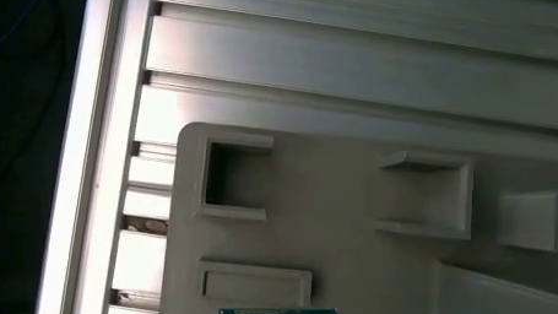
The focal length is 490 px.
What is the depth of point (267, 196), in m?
0.256
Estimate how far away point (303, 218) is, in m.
0.256
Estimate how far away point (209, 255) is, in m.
0.252
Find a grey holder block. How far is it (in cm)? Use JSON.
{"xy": [432, 200], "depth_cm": 25.1}
